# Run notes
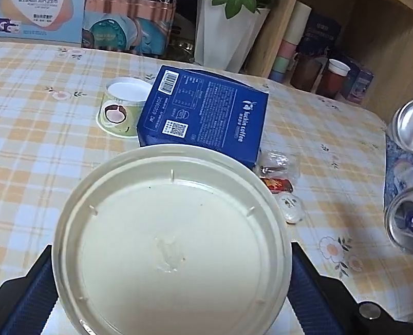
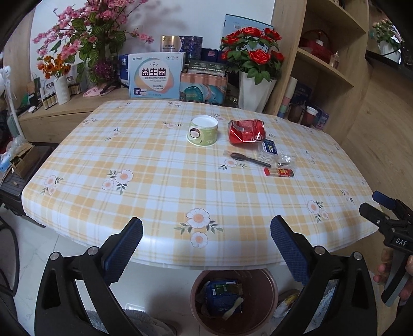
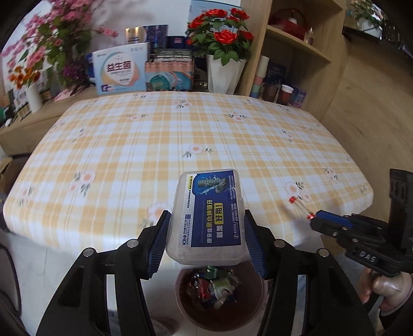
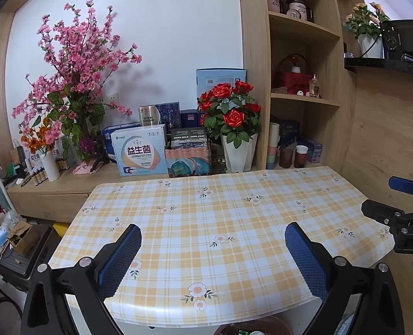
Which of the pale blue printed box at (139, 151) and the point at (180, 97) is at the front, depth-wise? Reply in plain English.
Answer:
The pale blue printed box at (139, 151), by the look of it.
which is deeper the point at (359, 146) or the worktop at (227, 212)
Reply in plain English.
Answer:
My answer is the point at (359, 146).
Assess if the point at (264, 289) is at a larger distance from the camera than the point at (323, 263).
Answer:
Yep
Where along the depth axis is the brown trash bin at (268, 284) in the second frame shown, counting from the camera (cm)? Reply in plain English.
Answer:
About 37.5cm.
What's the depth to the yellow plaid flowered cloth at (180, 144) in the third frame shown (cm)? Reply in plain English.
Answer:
The camera is 34.8cm from the yellow plaid flowered cloth at (180, 144) in the third frame shown.
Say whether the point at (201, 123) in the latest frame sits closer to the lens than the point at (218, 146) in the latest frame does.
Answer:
Yep
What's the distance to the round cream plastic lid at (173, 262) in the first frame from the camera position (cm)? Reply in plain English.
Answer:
Depth: 11.8cm.
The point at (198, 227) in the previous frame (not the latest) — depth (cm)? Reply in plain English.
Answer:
Around 10.4cm.
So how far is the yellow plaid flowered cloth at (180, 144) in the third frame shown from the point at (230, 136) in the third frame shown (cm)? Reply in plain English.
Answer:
Roughly 13.4cm.
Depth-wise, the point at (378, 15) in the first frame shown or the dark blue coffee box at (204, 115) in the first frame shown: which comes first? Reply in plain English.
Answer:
The dark blue coffee box at (204, 115) in the first frame shown is closer.
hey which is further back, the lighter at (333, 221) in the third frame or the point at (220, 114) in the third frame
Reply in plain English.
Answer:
The point at (220, 114) in the third frame sits farther back.
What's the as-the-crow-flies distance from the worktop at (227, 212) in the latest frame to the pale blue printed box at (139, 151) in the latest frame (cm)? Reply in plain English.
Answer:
About 52.5cm, straight-line.
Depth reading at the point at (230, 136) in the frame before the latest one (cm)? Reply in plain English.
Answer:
It's about 39.7cm away.
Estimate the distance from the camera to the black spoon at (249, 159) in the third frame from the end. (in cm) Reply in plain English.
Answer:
Depth: 38.1cm.
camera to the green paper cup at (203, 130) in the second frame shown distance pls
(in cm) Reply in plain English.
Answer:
Roughly 37.7cm from the viewpoint.
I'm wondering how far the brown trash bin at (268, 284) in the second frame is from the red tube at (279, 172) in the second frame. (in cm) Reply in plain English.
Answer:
My estimate is 35.1cm.
